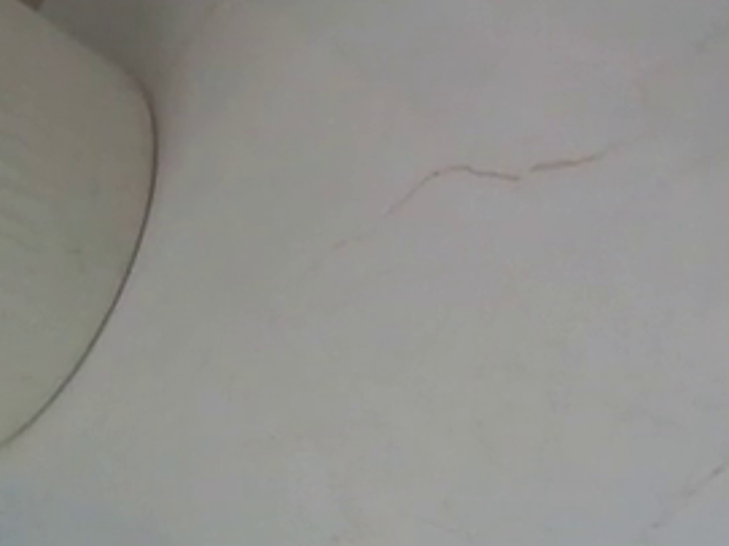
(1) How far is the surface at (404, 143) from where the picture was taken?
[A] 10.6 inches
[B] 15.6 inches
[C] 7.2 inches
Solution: [B]
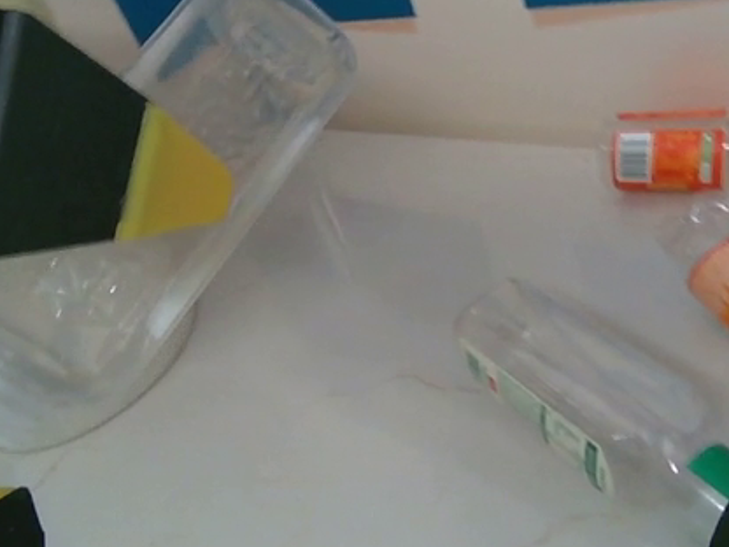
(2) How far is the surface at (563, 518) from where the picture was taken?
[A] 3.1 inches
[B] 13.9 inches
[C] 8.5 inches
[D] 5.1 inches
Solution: [B]
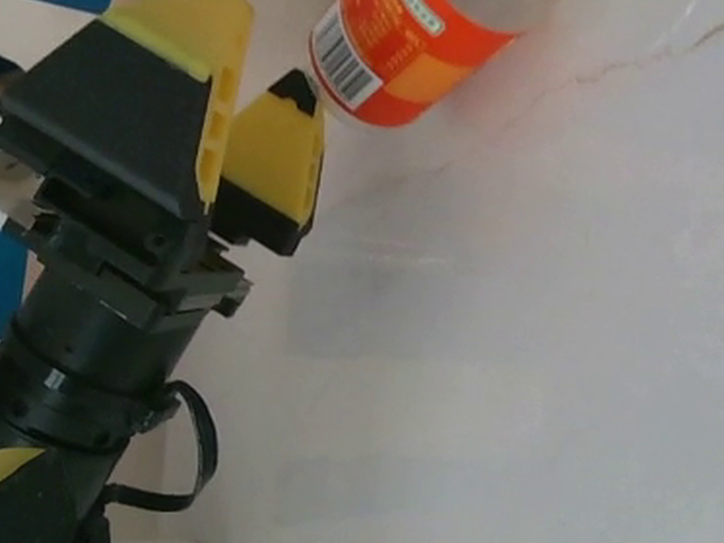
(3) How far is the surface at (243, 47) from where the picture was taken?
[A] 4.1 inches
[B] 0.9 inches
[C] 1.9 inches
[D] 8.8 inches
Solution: [D]
